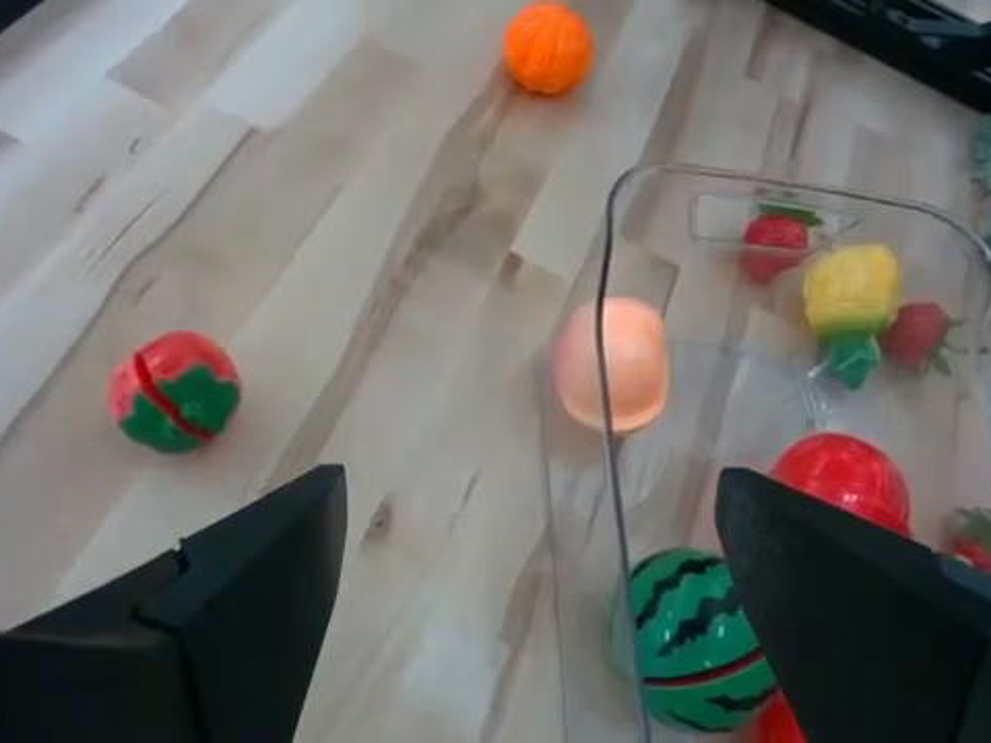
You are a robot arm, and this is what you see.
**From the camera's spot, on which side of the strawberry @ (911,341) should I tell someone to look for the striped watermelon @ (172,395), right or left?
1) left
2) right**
1

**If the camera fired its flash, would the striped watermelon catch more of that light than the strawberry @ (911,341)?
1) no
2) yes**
2

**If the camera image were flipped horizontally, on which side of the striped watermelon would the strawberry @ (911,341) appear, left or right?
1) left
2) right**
1

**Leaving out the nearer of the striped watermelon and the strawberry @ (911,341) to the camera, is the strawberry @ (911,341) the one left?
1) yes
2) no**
1

